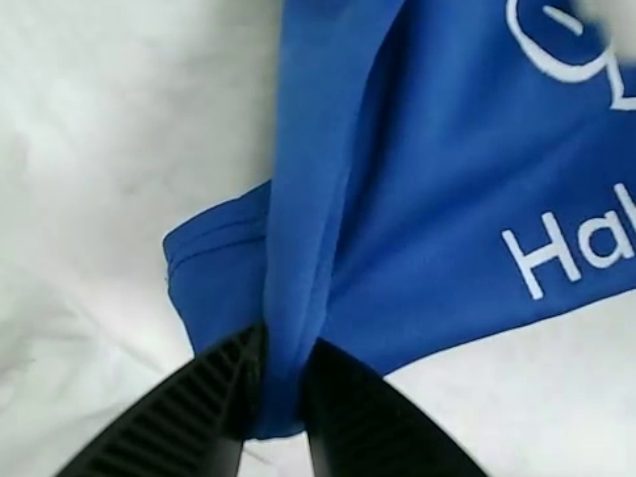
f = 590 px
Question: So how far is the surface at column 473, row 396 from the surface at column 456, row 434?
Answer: 17 mm

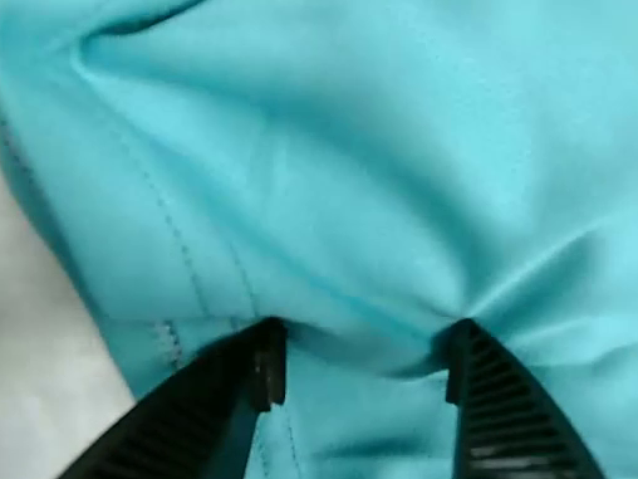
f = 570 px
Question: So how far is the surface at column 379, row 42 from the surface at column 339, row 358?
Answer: 69 mm

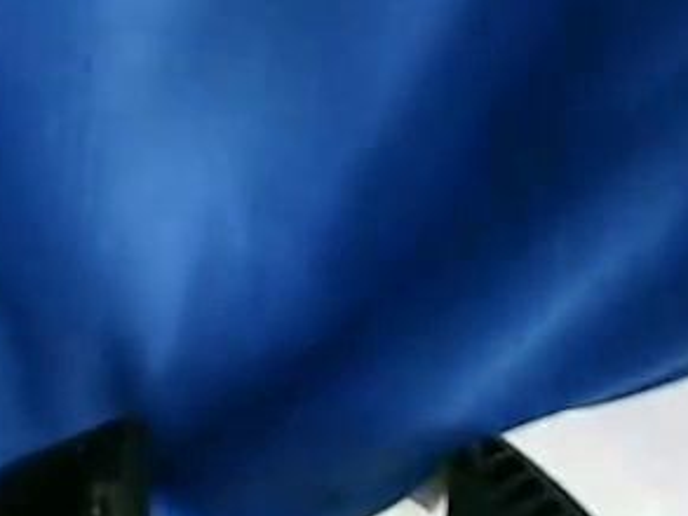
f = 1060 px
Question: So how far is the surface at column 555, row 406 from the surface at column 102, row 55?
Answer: 63 mm

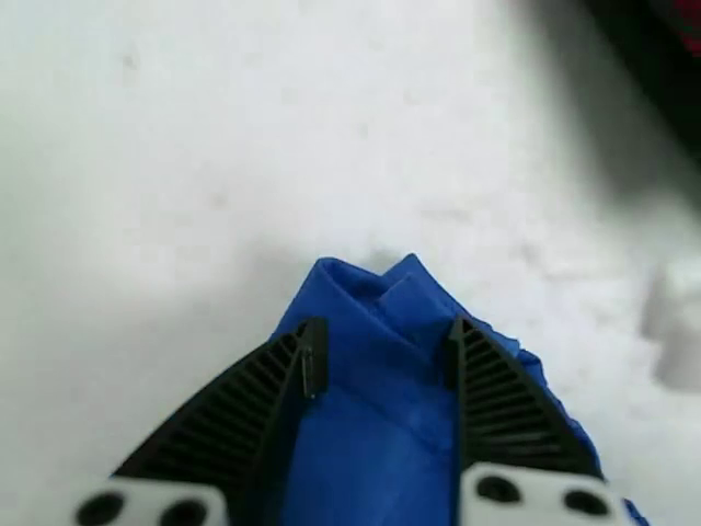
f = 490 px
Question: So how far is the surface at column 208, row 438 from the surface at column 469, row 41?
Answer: 144 mm

